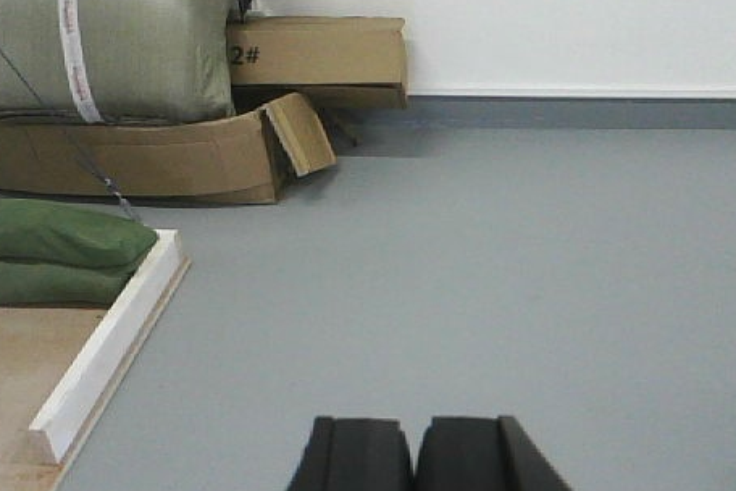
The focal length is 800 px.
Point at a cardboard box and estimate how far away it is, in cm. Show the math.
Pixel: (344, 62)
Edge pixels: (317, 18), (317, 104)
Size in the image = 104 - 18 = 86 px
Actual size ≈ 24.6 cm
Depth = focal length · actual size / size in the image = 800 · 24.6 / 86 = 228.8 cm
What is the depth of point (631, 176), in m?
2.243
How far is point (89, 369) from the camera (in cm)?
143.7
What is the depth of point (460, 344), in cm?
161.2
